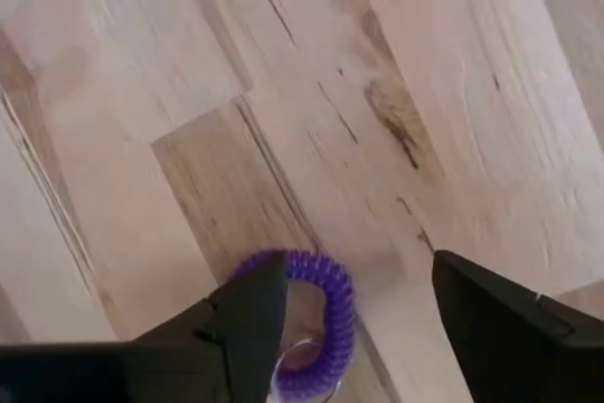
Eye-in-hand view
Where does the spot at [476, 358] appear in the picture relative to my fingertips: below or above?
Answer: below
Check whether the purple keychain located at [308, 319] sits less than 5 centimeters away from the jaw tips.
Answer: yes
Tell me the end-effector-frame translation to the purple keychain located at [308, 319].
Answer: left by 1.9 centimeters; down by 2.9 centimeters; forward by 1.2 centimeters
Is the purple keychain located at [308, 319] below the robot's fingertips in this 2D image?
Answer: yes
